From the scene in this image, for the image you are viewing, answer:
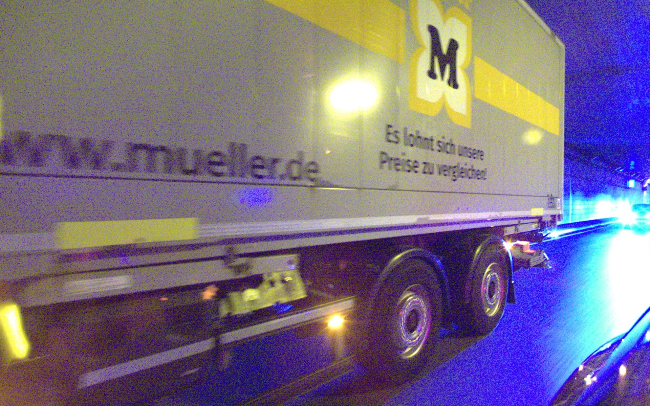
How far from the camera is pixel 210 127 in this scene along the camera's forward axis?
1.46m

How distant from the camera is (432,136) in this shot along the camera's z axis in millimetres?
2669

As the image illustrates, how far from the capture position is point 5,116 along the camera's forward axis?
1107mm

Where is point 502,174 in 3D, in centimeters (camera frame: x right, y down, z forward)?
(205, -27, 379)

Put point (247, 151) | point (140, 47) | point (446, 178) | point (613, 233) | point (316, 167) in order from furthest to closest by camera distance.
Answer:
point (613, 233)
point (446, 178)
point (316, 167)
point (247, 151)
point (140, 47)

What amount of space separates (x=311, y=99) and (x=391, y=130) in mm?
775

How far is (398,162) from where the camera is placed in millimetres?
2418

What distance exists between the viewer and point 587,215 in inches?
900

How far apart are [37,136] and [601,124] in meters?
19.0

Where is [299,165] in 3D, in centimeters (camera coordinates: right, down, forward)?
(-12, -18, 189)

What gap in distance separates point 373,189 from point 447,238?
6.39 feet

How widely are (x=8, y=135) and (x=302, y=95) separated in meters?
1.20

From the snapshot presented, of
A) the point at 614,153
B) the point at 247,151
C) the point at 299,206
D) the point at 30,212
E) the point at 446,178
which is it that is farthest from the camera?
the point at 614,153

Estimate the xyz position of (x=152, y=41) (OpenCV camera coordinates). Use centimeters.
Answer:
(-64, -58, 128)

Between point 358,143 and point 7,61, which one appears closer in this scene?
point 7,61

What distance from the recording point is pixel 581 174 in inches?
849

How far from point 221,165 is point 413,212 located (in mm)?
1557

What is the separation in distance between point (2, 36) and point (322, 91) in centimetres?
130

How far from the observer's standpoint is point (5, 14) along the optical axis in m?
1.09

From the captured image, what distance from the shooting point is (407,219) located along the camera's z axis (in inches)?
99.6

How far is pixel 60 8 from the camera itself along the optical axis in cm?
113

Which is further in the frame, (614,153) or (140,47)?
(614,153)

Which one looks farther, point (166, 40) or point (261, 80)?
point (261, 80)
